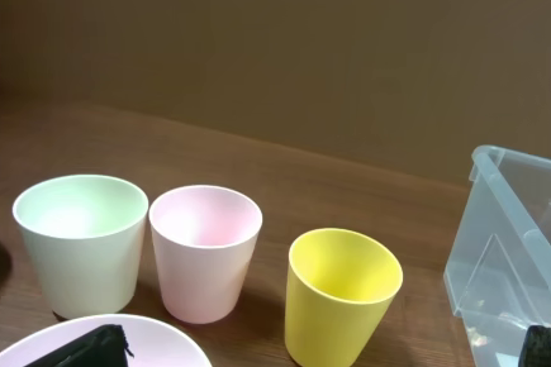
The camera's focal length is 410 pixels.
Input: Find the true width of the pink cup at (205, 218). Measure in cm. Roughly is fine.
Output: About 7 centimetres
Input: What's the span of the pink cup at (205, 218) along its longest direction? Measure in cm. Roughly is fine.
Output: About 10 centimetres
